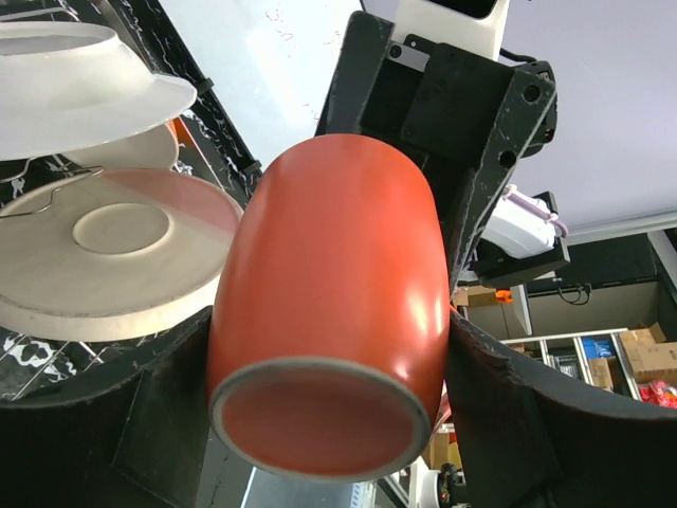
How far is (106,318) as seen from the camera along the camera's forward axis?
0.854 feet

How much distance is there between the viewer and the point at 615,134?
0.733 metres

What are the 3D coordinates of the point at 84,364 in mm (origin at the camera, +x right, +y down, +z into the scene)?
(-250, 104, 399)

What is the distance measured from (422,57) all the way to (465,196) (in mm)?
77

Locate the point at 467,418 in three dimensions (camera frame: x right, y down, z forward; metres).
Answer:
(0.034, 0.044, 0.111)

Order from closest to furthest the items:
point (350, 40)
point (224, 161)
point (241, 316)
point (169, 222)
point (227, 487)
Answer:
point (241, 316), point (350, 40), point (169, 222), point (227, 487), point (224, 161)

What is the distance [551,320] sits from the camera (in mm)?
4193

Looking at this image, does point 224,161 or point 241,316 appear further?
point 224,161

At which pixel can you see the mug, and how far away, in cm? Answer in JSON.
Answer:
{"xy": [329, 287], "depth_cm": 10.0}

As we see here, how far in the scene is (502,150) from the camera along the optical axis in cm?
19.0

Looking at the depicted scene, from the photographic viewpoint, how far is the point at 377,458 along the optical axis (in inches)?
4.41

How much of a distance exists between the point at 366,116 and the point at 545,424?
18.6cm

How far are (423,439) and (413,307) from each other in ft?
0.114

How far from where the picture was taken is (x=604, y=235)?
87.9 cm

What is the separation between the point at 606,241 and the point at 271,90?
838 millimetres

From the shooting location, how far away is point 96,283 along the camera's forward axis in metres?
0.282

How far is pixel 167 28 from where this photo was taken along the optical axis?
580 millimetres

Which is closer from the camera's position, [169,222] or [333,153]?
[333,153]
